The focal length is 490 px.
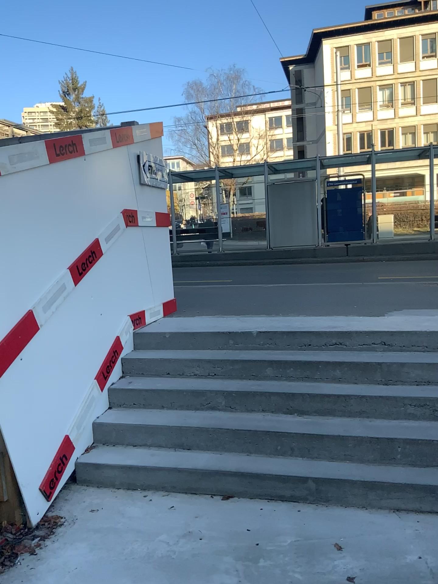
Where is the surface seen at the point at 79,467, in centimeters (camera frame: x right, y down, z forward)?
(-95, 125, 332)

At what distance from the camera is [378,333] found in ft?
12.8

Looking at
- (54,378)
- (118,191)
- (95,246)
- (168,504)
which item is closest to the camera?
(168,504)

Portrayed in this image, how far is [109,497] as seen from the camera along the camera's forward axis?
122 inches

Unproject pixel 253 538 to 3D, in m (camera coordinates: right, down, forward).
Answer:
(0.19, 1.36, 2.61)

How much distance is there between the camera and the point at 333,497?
288cm

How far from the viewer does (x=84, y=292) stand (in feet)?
12.0

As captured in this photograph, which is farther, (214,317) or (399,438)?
(214,317)

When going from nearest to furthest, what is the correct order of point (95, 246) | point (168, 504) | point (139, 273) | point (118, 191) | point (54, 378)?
point (168, 504) < point (54, 378) < point (95, 246) < point (118, 191) < point (139, 273)

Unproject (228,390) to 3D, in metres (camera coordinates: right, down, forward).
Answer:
(0.08, 0.78, 3.64)

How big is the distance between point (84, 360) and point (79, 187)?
129 centimetres

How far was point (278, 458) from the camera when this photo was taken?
124 inches

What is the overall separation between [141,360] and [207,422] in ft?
2.91

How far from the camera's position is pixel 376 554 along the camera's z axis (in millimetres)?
2438

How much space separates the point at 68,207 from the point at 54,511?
6.53 feet

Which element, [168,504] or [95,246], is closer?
[168,504]

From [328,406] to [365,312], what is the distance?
3.86ft

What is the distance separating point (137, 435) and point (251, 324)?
1398mm

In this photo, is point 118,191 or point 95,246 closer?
point 95,246

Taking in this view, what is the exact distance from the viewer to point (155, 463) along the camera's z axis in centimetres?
322

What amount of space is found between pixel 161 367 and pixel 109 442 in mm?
750

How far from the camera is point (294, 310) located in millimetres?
4641

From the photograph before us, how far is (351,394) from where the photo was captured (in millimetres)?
3406
